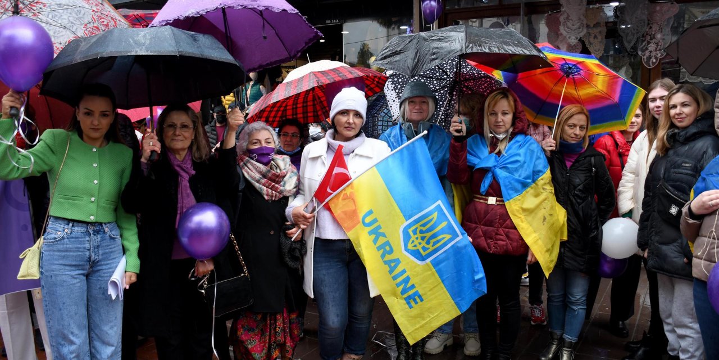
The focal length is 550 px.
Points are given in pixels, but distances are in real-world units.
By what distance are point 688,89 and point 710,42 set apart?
357 millimetres

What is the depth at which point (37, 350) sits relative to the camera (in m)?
4.59

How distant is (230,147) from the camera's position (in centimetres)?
329

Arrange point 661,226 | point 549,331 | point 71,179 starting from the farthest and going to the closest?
point 549,331, point 661,226, point 71,179

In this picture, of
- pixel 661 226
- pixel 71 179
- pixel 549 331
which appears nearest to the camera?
pixel 71 179

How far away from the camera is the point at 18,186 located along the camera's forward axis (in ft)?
11.5

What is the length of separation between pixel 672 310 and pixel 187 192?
315 cm

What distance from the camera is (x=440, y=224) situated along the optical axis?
3.38m

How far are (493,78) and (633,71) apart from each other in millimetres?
4403

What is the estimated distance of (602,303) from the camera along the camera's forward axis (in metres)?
5.60

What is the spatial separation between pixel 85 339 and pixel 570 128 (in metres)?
3.43

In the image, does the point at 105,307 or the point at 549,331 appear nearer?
the point at 105,307

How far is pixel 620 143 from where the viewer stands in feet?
16.4

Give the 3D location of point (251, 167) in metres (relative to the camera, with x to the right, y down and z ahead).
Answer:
(-0.70, -0.08, 3.54)

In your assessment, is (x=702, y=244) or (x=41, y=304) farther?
(x=41, y=304)

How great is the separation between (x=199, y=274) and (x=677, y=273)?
2953mm

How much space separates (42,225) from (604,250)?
3.88 m

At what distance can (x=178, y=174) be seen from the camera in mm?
3260

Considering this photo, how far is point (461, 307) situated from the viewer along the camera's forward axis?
3.41m

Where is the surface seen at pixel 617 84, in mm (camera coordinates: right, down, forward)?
(1877, -692, 3969)

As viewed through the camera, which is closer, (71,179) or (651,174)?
(71,179)

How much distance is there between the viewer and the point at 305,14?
9.96m

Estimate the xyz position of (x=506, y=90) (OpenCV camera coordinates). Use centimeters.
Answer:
(102, -62, 378)
